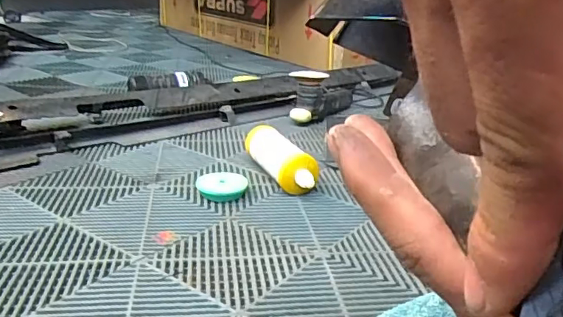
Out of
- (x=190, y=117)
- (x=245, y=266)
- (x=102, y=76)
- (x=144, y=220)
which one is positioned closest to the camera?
(x=245, y=266)

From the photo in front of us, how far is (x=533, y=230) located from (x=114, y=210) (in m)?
0.90

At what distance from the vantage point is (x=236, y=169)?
113.6 cm

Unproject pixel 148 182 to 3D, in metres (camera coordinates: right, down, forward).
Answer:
(-0.264, 0.048, 1.057)

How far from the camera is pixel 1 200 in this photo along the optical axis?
93.9 centimetres

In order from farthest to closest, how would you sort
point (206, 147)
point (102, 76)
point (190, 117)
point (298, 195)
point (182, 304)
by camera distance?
point (102, 76)
point (190, 117)
point (206, 147)
point (298, 195)
point (182, 304)

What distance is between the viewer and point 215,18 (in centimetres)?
253.2

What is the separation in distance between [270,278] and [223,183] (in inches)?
11.36

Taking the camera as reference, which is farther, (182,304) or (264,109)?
(264,109)

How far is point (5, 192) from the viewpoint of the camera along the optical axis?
0.98 meters

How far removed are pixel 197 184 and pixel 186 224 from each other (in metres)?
0.13

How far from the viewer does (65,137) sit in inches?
47.08

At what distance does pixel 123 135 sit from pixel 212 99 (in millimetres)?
331

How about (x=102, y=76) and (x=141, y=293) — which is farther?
(x=102, y=76)

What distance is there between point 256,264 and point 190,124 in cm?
66.1

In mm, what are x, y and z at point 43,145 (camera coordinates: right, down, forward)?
(-526, -28, 1175)

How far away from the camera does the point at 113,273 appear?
75.8cm

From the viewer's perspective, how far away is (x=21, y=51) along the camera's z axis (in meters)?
2.01

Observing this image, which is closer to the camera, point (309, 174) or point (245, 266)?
point (245, 266)

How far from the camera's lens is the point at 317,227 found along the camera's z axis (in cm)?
90.5

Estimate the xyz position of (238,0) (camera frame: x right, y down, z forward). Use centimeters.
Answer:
(-19.2, -70.3, 236.7)

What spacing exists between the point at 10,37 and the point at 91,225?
1.48m

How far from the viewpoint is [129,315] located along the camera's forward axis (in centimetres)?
67.8
